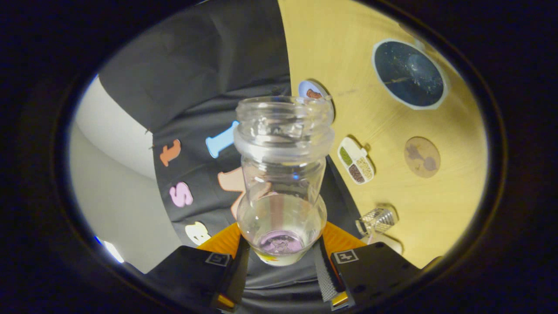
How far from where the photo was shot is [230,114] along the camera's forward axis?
36.04 inches

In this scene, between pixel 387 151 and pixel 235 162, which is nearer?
pixel 387 151

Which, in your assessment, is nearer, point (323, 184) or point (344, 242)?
point (344, 242)

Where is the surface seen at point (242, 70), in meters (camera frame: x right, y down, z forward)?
(-0.290, -0.746, 0.787)

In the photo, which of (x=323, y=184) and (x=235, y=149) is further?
(x=235, y=149)

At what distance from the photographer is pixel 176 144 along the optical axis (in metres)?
0.948

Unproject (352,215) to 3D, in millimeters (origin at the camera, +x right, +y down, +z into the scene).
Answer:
(400, 352, 703)

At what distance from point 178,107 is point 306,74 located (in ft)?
3.634

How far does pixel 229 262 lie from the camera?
0.201 ft

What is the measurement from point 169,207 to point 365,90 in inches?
55.73

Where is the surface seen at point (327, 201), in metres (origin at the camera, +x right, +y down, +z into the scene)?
(0.245, 0.250, 0.741)

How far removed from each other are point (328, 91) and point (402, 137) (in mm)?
258

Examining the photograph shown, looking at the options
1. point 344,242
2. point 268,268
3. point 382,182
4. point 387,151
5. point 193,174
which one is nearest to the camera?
point 344,242

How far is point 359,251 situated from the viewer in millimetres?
64

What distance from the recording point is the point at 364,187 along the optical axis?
435mm

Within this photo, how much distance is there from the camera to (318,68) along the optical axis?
304 mm

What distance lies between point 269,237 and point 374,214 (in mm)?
350

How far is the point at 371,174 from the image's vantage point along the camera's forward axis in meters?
0.333

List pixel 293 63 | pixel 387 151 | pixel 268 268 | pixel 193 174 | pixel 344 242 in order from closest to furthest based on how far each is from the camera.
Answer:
pixel 344 242, pixel 387 151, pixel 293 63, pixel 268 268, pixel 193 174

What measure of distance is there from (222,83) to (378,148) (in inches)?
42.87

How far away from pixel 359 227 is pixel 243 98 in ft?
3.620

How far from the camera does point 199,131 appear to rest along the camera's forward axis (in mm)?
937

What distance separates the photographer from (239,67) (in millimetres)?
756
